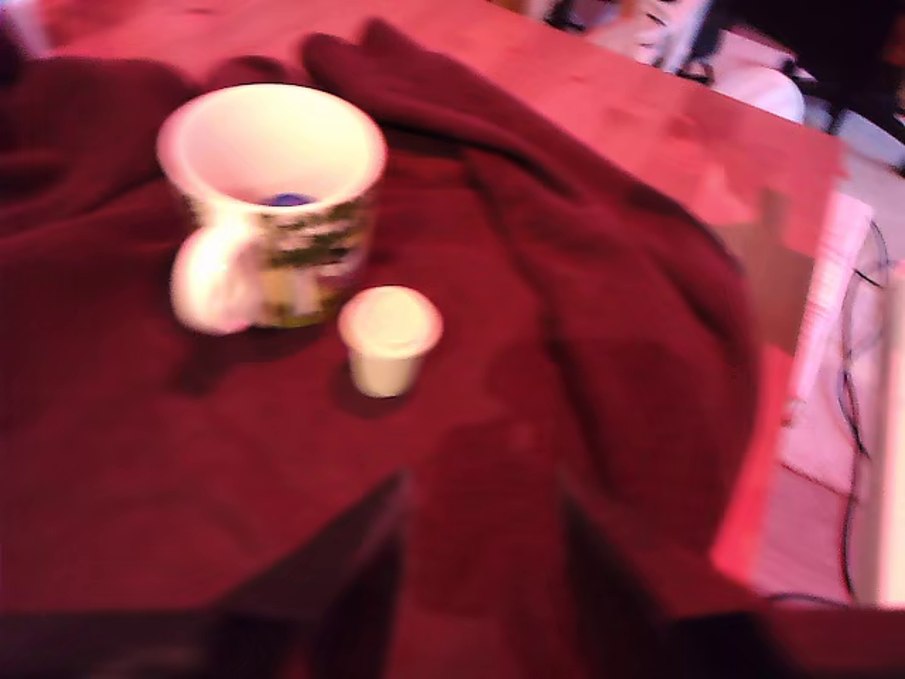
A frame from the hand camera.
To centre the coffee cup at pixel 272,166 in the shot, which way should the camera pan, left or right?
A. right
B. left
B. left
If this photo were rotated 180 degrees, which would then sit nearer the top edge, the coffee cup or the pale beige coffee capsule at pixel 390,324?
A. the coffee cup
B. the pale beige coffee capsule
B. the pale beige coffee capsule
